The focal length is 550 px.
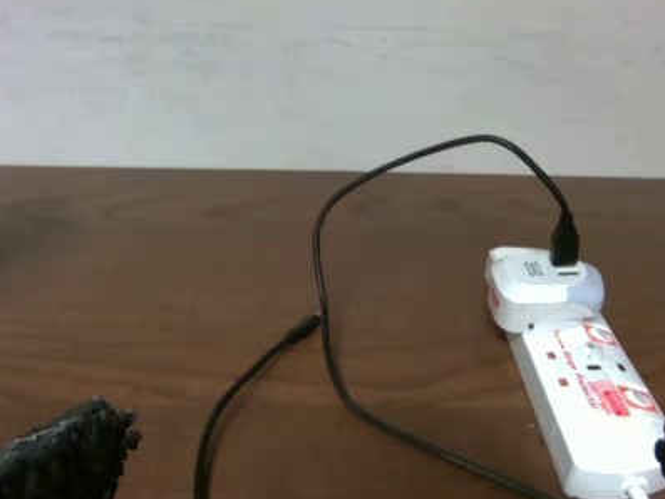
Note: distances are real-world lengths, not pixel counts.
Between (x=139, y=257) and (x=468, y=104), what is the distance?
0.360m

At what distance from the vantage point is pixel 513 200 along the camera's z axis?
1.793 ft

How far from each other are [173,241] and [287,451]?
0.846 ft

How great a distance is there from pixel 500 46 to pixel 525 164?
0.445ft

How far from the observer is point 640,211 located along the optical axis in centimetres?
52.6

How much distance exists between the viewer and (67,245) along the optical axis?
49.6 centimetres

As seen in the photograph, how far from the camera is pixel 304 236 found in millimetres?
494

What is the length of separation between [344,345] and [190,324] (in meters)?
0.112

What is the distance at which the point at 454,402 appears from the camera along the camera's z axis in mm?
317

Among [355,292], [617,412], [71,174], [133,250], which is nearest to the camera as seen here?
[617,412]

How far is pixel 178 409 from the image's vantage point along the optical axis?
326 millimetres

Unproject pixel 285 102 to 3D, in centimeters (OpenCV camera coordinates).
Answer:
(-4.8, -15.5, 58.2)

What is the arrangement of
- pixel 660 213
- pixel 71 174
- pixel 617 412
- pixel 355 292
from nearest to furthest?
pixel 617 412
pixel 355 292
pixel 660 213
pixel 71 174

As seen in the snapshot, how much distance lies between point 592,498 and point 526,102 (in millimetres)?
428

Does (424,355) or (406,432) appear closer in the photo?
(406,432)

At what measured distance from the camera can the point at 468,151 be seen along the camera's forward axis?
0.600 metres

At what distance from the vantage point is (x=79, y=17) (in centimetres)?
55.1

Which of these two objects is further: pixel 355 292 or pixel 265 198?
pixel 265 198

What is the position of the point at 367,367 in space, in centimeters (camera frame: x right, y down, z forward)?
(2.3, 7.5, 34.7)

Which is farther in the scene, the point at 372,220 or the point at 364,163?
the point at 364,163

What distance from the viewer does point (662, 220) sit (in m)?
0.511

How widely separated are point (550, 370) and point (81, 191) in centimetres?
50.1

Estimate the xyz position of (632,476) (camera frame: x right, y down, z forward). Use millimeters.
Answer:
(141, 107, 242)
